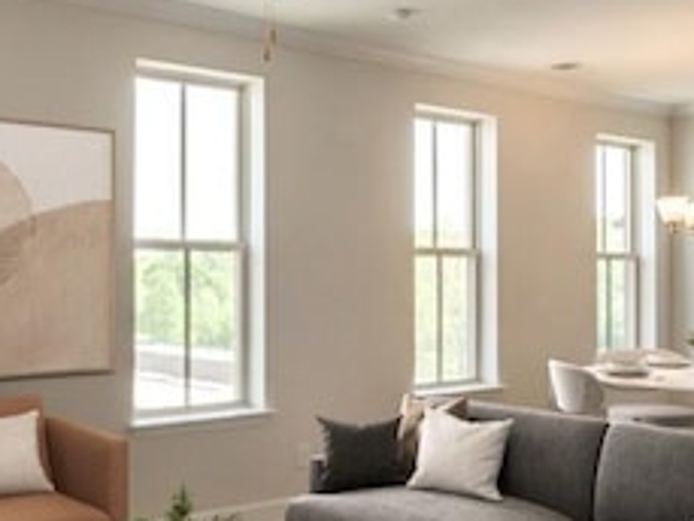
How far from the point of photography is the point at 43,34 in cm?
443

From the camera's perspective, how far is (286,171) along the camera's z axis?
5.48 metres

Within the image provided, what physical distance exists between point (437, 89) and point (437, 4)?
1.33 m

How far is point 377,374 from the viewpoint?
19.5 feet

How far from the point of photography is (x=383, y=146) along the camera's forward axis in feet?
19.8

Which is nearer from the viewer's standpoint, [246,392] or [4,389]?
[4,389]

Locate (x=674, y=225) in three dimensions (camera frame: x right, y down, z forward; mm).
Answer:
(1974, -214, 6180)

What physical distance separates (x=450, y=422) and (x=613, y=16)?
101 inches

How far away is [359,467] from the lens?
13.9ft

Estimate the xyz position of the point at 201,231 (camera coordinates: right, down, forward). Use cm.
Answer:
(-83, -16, 523)

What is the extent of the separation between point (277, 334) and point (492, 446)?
65.1 inches

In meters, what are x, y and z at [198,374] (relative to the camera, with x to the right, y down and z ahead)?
(-0.85, 0.64, 5.21)

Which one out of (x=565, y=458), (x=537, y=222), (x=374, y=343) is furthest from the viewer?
(x=537, y=222)

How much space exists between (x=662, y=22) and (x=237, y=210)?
259cm

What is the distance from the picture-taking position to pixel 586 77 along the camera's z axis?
7051mm

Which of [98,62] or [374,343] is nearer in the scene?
[98,62]

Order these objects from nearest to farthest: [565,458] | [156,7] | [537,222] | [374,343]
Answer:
[565,458]
[156,7]
[374,343]
[537,222]

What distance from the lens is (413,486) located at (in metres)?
4.18

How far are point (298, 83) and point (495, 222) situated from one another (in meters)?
1.94

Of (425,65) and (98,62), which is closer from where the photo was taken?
(98,62)

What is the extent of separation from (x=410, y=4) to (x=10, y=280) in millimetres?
2519

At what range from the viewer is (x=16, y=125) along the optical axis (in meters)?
4.30

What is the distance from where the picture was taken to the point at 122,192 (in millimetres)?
4719
